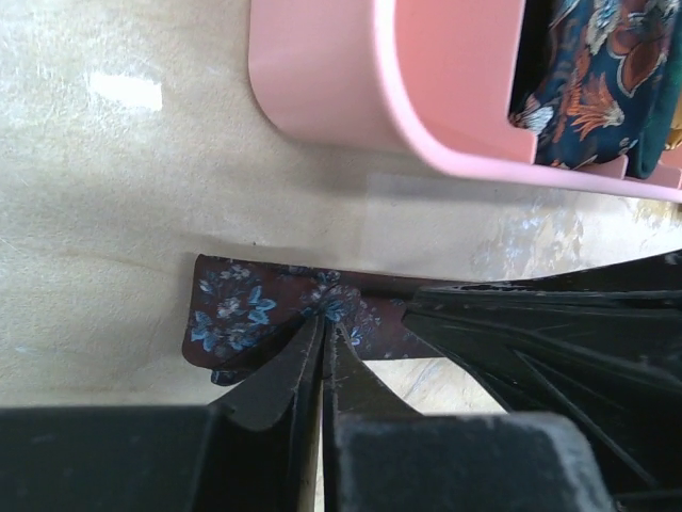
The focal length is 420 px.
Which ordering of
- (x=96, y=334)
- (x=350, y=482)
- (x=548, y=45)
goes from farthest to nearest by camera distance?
(x=96, y=334) > (x=548, y=45) > (x=350, y=482)

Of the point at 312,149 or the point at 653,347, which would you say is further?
the point at 312,149

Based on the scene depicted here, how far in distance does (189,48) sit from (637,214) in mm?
379

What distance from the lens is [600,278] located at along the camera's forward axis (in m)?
0.11

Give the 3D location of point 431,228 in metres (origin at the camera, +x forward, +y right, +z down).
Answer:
(0.212, 0.042, -0.016)

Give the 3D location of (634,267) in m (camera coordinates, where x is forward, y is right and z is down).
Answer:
(0.105, 0.073, 0.002)

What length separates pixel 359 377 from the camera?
92 mm

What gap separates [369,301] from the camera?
17.9cm

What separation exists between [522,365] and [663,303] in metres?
0.04

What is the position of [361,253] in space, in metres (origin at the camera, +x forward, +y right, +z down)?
(0.189, 0.006, -0.003)

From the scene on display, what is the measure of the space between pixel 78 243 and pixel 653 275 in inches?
6.23

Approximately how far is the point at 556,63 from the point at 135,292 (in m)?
0.14

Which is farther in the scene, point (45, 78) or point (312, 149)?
point (312, 149)

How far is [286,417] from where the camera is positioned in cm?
6.7

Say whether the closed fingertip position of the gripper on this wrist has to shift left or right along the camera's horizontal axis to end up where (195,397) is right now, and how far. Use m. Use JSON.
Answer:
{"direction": "left", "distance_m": 0.050}

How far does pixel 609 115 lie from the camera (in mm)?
142

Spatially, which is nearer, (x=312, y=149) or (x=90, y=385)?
(x=90, y=385)

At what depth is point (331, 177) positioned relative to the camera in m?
0.17

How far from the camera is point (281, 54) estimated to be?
11.2 cm

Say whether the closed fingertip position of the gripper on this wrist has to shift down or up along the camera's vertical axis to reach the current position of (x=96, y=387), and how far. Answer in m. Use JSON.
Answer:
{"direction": "down", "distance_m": 0.018}

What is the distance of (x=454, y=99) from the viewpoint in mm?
134

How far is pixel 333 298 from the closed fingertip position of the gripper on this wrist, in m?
0.01

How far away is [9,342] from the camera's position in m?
0.12

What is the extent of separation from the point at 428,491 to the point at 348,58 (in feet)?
0.25

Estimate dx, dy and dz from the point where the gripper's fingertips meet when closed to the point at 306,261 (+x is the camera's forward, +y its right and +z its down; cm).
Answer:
(2.4, -0.9, -2.3)

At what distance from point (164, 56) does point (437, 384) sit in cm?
21.0

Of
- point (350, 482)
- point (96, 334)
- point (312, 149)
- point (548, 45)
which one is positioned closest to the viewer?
point (350, 482)
